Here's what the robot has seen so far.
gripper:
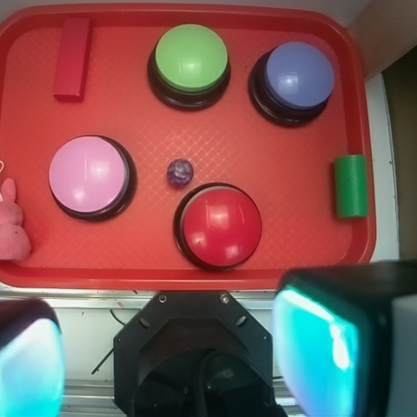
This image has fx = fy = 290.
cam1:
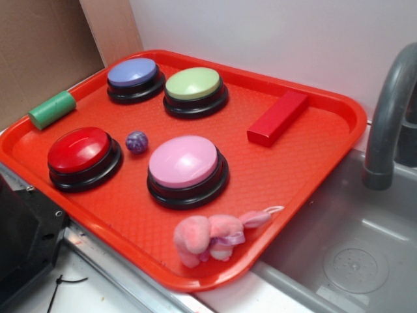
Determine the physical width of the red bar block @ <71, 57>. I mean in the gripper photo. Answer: About 3.2 centimetres, judging by the image.
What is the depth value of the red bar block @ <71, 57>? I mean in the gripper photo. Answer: Looks like 29.4 centimetres.
